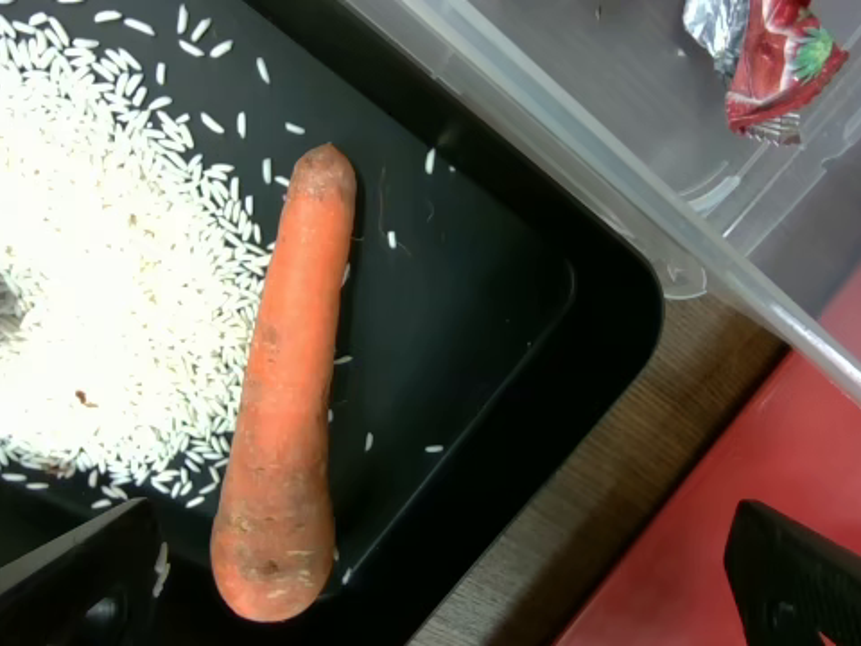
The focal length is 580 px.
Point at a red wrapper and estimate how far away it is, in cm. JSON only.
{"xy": [793, 56], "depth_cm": 15.7}
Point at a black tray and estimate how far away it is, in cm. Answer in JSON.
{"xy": [503, 316], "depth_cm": 19.7}
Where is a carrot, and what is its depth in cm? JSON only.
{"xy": [271, 548], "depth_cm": 17.0}
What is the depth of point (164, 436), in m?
0.189
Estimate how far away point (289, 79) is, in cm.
16.1
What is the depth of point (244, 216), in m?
0.170
